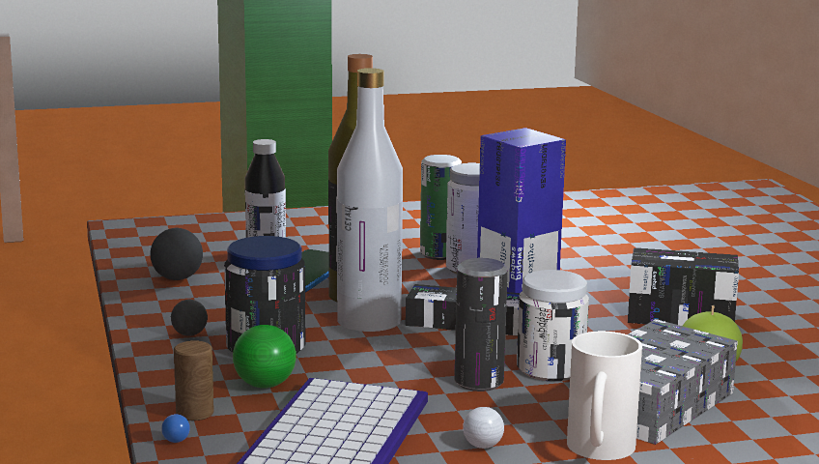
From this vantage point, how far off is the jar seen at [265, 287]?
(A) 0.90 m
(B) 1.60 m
B

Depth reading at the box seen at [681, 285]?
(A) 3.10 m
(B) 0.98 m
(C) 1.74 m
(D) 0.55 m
C

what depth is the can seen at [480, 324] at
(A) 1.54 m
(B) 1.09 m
A

